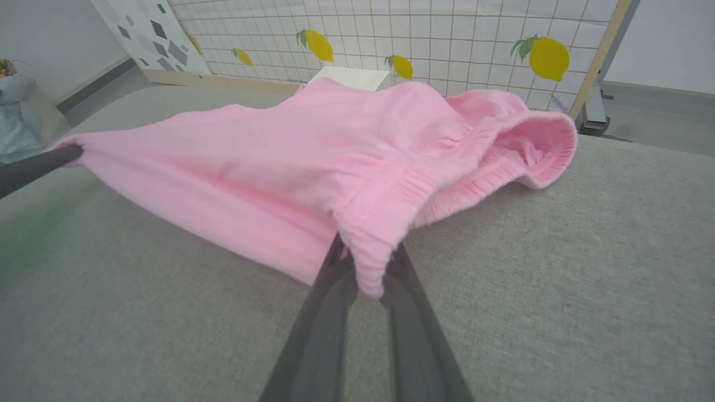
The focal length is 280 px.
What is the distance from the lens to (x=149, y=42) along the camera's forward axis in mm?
1077

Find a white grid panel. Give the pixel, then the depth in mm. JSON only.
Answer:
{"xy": [474, 28], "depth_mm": 552}

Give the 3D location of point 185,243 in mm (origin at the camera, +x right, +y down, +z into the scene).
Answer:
(-119, 31, 191)

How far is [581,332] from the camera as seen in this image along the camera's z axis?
0.402 feet

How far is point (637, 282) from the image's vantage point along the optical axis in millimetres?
132

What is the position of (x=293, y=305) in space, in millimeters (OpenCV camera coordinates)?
(-34, 58, 150)

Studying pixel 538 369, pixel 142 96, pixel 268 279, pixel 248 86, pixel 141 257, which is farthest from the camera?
pixel 248 86

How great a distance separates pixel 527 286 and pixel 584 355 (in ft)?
0.117

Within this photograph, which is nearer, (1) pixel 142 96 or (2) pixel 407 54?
(1) pixel 142 96

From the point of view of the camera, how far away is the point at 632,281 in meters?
0.133

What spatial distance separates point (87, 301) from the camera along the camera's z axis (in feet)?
0.582

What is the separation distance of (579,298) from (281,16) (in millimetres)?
871

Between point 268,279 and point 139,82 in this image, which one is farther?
point 139,82

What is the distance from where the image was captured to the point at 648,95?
627 mm

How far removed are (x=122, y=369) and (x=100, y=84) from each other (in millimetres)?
1948

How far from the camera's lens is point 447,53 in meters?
0.615

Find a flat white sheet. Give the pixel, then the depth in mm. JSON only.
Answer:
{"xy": [352, 77], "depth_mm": 733}

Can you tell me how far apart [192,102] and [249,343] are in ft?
1.086

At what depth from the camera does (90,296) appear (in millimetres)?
180
